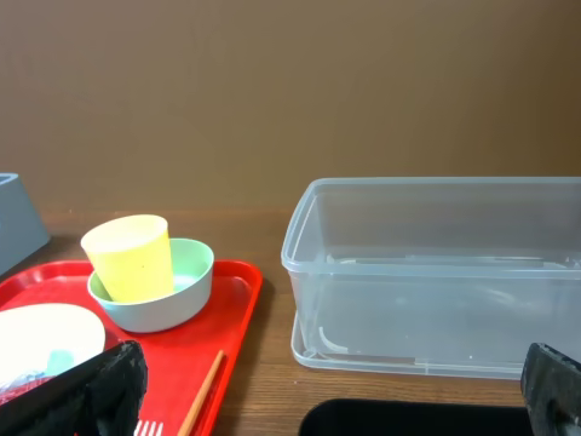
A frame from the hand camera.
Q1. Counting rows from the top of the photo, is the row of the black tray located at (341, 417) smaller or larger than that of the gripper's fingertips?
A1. larger

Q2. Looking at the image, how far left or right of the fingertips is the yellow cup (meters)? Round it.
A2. left by 0.20

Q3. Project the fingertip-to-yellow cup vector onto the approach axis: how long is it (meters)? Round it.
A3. 0.25

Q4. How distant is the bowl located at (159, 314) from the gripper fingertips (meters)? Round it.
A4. 0.31

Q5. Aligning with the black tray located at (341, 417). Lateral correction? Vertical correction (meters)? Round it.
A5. right by 0.00; down by 0.15

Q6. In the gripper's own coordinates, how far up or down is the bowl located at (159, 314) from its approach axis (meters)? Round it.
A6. down by 0.16

